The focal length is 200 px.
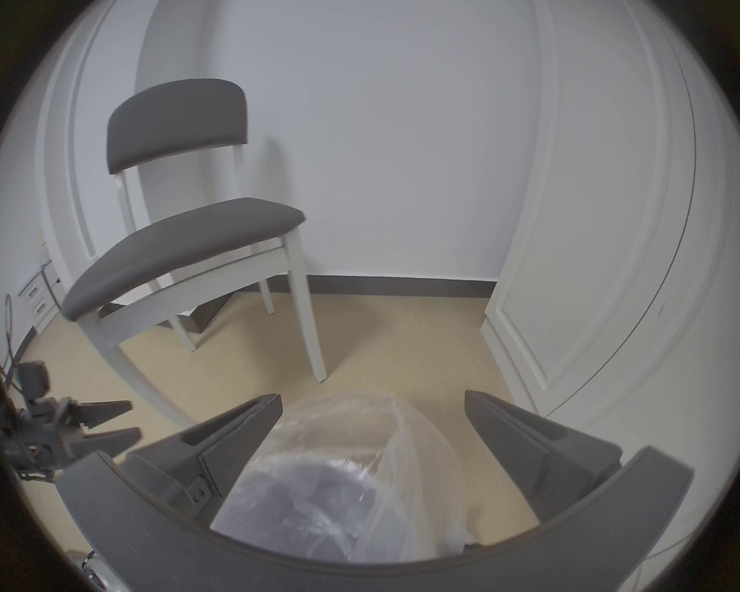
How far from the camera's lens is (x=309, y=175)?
0.58 meters

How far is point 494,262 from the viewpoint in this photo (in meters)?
0.75

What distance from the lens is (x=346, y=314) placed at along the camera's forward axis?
2.458 ft

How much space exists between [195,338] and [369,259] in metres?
0.74

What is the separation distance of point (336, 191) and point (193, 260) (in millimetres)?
536

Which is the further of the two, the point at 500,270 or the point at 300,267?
the point at 500,270

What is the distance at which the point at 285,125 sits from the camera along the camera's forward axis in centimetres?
47.7

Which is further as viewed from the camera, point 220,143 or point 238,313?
point 238,313

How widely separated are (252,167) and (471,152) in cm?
73.5

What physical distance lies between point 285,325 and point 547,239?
0.83m

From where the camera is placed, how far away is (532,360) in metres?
0.40

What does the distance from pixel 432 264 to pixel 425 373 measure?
1.389ft

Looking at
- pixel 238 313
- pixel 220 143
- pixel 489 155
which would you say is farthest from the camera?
pixel 238 313

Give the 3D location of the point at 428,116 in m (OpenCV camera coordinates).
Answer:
(0.181, -0.551, 0.464)

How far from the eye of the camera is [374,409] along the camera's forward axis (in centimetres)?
46.0

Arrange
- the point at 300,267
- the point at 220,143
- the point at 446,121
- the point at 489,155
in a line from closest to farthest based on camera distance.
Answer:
the point at 300,267, the point at 220,143, the point at 446,121, the point at 489,155

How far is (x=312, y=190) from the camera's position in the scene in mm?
609

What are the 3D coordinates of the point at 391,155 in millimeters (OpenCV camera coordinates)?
(70, -443, 545)

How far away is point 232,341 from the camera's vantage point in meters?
0.61

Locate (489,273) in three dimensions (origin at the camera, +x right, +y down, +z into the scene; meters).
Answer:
(0.521, -0.102, 0.786)

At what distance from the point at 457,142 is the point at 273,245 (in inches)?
24.98

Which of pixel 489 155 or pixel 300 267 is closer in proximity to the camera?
pixel 300 267

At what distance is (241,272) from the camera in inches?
10.09
